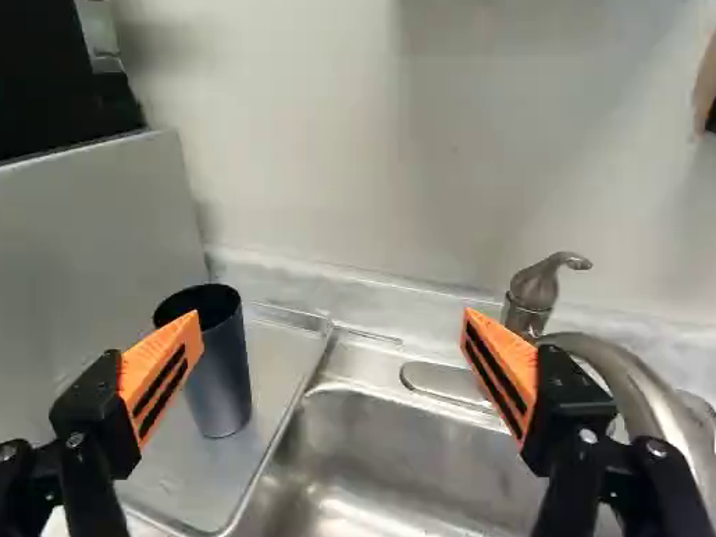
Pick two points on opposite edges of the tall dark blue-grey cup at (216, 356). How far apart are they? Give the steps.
True size ≈ 17.8 cm
Endpoints: (188, 289), (245, 425)
Apparent size = √((245 − 188)² + (425 − 289)²) = 147 px
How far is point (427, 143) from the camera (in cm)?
43.1
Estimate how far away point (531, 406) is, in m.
0.116
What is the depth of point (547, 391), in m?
0.108
